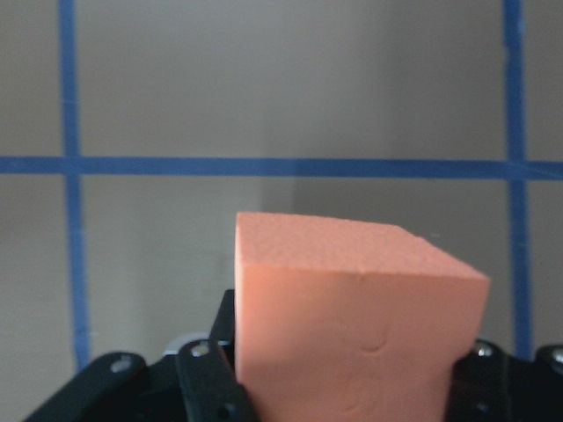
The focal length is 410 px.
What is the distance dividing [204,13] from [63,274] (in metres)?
0.165

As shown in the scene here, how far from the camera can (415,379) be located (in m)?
0.087

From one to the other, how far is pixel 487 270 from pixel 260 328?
0.554ft

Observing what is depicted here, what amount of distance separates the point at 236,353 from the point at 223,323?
0.068 feet

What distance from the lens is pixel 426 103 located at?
0.218 metres

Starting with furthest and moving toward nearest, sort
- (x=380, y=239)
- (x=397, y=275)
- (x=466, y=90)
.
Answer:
(x=466, y=90)
(x=380, y=239)
(x=397, y=275)

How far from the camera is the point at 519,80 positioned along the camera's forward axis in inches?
8.47

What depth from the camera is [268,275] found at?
0.091m

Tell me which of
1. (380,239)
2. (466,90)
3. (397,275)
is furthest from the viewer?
(466,90)

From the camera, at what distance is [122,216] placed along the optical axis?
0.751 feet

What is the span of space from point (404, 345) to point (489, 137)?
16.2cm

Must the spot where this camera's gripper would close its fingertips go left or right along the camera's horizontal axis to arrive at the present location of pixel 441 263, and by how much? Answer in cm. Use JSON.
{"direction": "right", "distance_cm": 2.7}

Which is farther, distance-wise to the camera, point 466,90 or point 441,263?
point 466,90

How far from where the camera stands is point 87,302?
0.760 ft

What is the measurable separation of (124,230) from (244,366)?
0.155 meters

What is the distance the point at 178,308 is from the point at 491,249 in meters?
0.173

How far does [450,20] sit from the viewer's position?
0.710 feet

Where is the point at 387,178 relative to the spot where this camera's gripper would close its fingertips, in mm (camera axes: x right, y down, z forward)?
(41, -55, 61)

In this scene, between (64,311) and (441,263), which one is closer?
(441,263)

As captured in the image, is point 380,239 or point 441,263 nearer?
point 441,263

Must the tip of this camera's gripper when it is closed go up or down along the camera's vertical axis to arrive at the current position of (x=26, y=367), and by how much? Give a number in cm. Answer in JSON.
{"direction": "down", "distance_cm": 5.2}

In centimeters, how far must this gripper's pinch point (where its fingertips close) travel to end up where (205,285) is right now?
8.9

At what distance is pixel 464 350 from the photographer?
10.0cm

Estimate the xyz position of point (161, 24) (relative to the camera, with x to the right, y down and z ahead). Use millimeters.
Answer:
(-70, -102, 225)

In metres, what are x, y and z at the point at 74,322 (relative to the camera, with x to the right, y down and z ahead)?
(-0.121, 0.064, 0.232)

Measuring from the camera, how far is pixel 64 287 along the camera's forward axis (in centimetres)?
23.2

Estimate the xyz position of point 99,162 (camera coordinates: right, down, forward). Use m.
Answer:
(-0.105, -0.027, 0.229)
